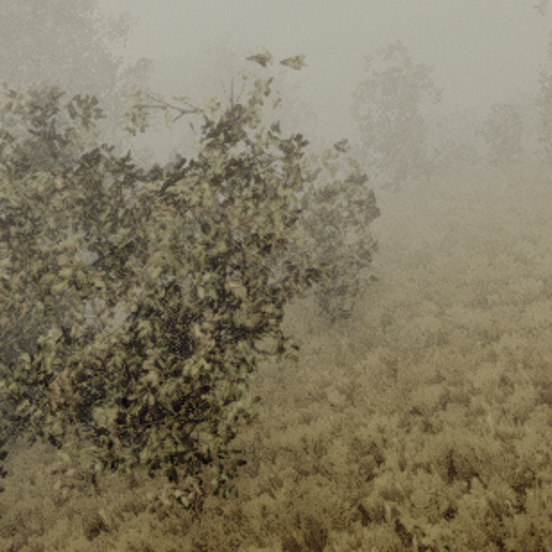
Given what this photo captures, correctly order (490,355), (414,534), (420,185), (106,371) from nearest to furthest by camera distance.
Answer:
(414,534), (106,371), (490,355), (420,185)

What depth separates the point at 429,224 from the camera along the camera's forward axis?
19.4m

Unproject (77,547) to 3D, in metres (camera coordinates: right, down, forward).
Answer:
(-2.61, 3.45, 7.68)

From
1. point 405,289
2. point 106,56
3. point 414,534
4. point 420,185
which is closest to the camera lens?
point 414,534

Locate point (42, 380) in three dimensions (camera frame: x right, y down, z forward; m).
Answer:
(-2.73, 1.18, 6.58)

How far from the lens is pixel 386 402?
347 inches

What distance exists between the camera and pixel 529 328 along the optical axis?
10.8 meters

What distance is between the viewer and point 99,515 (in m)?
8.95

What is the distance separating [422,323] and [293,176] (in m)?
5.08

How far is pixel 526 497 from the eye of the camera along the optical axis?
712cm

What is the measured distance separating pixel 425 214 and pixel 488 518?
58.3 feet

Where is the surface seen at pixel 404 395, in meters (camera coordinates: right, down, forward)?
(1.96, 1.81, 9.81)

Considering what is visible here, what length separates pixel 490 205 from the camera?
21195 millimetres

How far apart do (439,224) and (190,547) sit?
14.6 m

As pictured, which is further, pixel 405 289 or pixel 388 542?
pixel 405 289

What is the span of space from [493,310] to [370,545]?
6408 mm

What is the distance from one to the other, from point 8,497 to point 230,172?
6.60m

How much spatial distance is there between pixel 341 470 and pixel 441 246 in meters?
10.6

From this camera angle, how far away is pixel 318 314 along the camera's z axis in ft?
43.8

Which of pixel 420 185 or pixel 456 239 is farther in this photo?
pixel 420 185

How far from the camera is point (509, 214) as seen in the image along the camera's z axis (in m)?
18.1

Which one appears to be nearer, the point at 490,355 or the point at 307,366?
the point at 490,355
